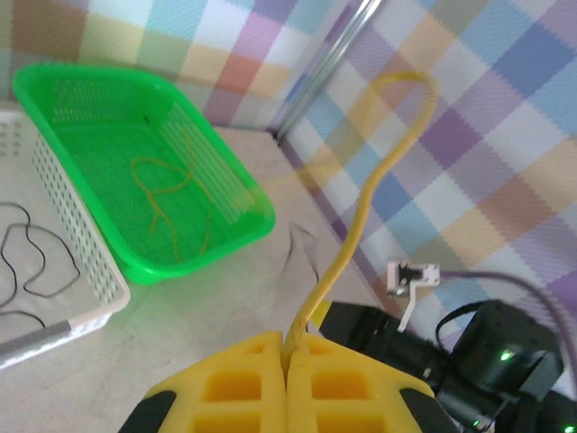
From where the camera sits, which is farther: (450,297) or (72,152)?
(450,297)

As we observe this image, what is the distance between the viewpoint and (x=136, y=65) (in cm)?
62.9

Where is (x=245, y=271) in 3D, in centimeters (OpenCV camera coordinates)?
(-6.3, 9.0, 59.5)

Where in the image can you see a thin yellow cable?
(361, 217)

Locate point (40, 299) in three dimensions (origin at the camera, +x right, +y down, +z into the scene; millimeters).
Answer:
(-277, 94, 399)

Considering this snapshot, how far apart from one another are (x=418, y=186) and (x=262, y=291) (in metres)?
0.398

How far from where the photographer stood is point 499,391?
296 millimetres

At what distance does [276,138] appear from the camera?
38.33 inches

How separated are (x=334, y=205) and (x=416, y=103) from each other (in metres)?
0.301

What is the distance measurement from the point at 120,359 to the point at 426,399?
431mm

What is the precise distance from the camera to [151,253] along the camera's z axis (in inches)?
20.18

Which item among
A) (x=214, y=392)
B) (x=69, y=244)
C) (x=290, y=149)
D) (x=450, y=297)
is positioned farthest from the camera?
(x=290, y=149)

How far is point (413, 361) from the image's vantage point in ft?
1.116

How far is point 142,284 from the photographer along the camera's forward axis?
48.0 centimetres

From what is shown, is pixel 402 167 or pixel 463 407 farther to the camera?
pixel 402 167

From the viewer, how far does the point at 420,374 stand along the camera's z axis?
0.335 m

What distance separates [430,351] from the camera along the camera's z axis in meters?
0.343

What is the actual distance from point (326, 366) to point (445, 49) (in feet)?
2.508
